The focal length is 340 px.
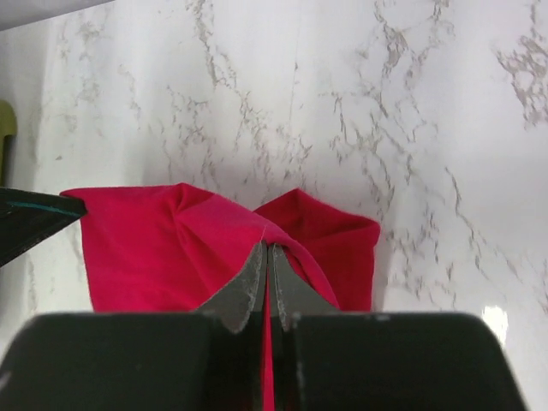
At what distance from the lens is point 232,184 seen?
27.7 cm

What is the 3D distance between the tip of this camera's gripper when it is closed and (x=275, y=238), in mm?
7

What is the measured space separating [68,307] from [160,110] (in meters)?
0.245

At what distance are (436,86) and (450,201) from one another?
7.3 cm

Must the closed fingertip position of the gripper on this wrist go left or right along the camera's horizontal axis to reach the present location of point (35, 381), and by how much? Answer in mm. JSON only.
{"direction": "left", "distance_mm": 20}

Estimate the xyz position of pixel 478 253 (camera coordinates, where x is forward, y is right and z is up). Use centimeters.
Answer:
(19.6, 12.1, -2.7)

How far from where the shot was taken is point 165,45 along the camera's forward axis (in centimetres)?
31.7

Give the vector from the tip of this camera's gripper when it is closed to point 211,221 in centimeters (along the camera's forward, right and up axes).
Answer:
(4.8, -3.4, 1.2)

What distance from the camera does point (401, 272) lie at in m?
0.215

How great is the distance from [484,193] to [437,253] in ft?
0.145

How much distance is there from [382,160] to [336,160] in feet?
0.104

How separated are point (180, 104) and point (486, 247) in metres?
0.265

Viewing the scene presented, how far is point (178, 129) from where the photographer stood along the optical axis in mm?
306

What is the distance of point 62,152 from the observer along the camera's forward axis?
0.387m

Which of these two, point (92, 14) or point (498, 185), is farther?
point (92, 14)

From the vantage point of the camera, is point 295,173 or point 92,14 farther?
point 92,14

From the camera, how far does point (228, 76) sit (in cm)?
28.3

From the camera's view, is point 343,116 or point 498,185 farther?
point 343,116

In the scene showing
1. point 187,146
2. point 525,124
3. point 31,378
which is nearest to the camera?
point 31,378

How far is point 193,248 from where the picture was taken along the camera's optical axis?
0.223m

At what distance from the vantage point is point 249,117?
27.1 centimetres

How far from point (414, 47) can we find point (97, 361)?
0.245 metres

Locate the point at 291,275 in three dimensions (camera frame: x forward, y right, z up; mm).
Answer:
(106, 6, -22)

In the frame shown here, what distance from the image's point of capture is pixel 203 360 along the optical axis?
3.4cm

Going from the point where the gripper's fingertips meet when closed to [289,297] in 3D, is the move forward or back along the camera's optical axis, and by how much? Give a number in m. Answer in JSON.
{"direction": "back", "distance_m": 0.061}

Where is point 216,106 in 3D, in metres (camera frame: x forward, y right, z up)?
(0.287, -0.048, 0.086)

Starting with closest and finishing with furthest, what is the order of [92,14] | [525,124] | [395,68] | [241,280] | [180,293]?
[241,280]
[525,124]
[395,68]
[180,293]
[92,14]
